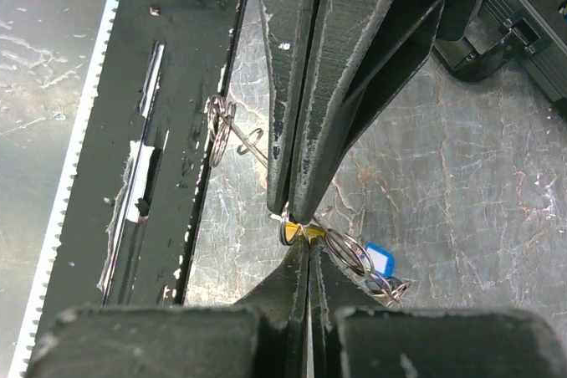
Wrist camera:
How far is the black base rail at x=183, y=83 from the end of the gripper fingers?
About 25.2 cm from the black base rail at x=183, y=83.
